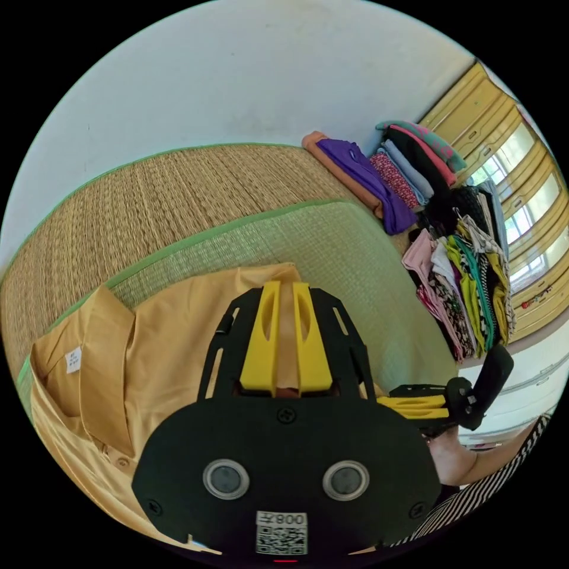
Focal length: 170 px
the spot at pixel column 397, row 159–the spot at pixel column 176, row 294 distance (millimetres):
1230
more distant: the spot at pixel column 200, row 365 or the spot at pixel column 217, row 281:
spot at pixel column 217, row 281
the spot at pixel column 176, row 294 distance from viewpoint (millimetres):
186
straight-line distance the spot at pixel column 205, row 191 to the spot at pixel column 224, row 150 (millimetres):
201
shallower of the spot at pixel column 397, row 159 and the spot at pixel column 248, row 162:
spot at pixel column 248, row 162
